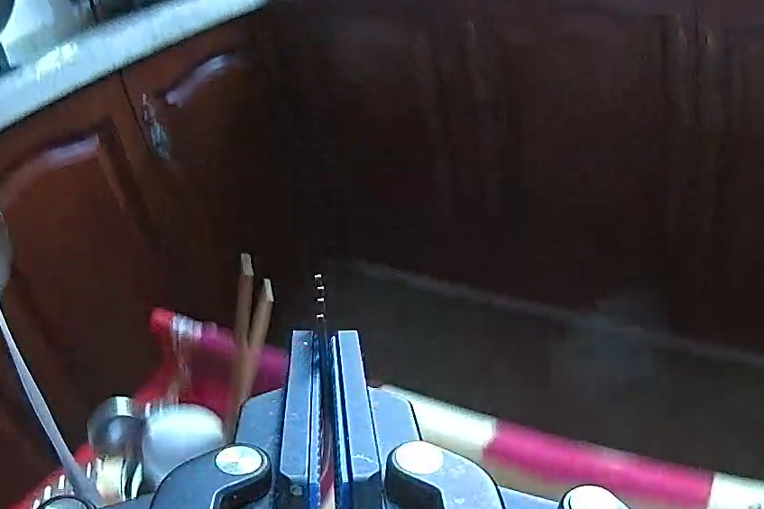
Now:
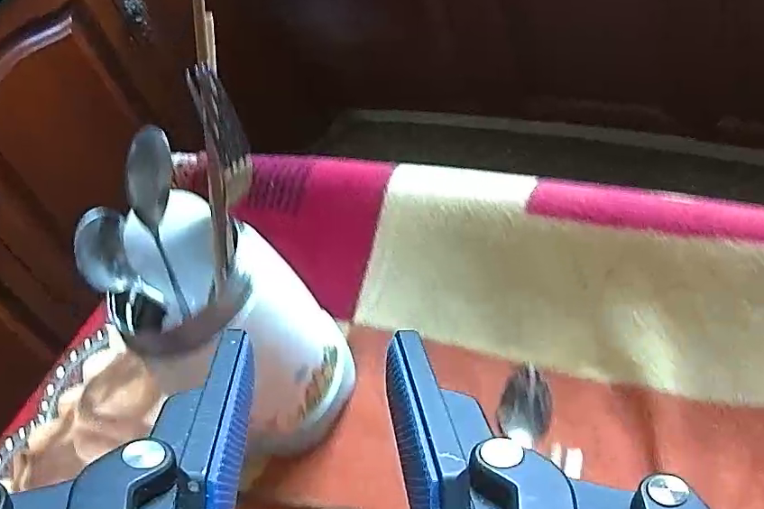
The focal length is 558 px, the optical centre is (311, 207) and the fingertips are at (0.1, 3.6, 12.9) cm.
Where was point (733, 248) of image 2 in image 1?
[652, 507]
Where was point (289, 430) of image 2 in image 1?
out of view
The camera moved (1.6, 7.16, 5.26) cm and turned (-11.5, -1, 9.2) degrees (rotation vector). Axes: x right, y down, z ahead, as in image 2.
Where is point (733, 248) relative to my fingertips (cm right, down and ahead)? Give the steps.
Match in image 1: (652, 507)
Lens distortion: too large to triangulate
Estimated depth ≈ 22.8 cm
Right of the camera ≈ 22.0 cm
Down from the camera ≈ 2.1 cm
From the fingertips = (right, down, depth) - fingertips = (22.0, 2.1, 22.8) - (0.1, 3.6, 12.9) = (21.9, -1.5, 9.9) cm
Between the fingers? no
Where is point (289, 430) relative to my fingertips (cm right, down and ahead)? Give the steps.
Match in image 1: out of view, so can't triangulate
Estimated depth ≈ 29.1 cm
Right of the camera ≈ -1.2 cm
Down from the camera ≈ 12.3 cm
From the fingertips = (right, down, depth) - fingertips = (-1.2, 12.3, 29.1) - (0.1, 3.6, 12.9) = (-1.3, 8.7, 16.2) cm
Between the fingers? no
